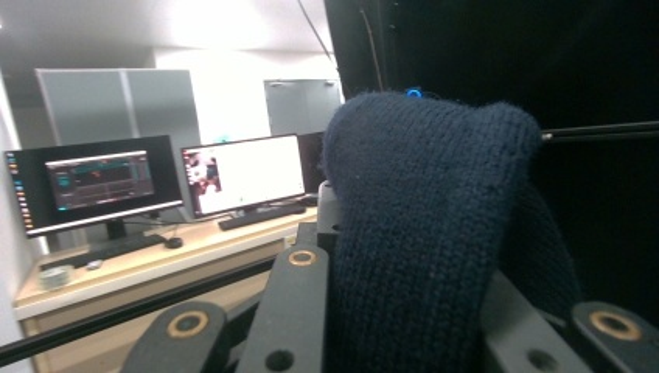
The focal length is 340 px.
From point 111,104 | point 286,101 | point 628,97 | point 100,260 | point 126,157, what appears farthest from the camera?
point 286,101

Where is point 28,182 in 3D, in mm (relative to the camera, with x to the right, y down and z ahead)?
(-1223, -17, 1358)

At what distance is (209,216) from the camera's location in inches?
67.68

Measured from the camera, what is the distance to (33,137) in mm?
3346

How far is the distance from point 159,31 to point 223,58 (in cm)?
83.3

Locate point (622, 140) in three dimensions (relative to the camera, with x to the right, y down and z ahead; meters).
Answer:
(0.714, -0.113, 0.817)

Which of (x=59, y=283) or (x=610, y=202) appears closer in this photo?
(x=610, y=202)

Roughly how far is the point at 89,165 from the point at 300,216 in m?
0.97

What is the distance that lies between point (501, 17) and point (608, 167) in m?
0.57

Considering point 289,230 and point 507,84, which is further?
point 289,230

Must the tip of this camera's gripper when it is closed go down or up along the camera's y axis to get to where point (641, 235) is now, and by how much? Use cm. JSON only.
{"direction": "down", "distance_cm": 11.2}

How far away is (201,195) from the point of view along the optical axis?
1.69m

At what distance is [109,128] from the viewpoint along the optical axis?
1.74 metres

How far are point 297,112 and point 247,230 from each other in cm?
361.1

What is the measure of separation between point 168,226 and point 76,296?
68.0 centimetres

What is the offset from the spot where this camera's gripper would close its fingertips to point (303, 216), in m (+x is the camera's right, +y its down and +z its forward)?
(-0.143, 0.145, 1.598)

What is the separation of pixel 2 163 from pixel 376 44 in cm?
156.3

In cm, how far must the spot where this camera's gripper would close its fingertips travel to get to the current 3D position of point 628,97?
102.1

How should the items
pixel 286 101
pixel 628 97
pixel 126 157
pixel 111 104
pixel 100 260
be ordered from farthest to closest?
pixel 286 101 → pixel 111 104 → pixel 126 157 → pixel 100 260 → pixel 628 97

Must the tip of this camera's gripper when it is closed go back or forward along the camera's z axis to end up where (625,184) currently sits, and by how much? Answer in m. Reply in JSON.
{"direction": "forward", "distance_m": 0.714}

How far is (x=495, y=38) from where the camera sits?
111.0 cm

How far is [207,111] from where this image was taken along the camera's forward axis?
421.2 centimetres

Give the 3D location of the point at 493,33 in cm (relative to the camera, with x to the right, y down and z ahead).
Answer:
(54.2, -50.9, 111.2)

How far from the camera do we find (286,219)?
1678 mm

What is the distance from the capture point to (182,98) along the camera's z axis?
1.95m

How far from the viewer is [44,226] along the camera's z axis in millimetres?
1391

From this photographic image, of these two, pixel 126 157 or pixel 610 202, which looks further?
pixel 126 157
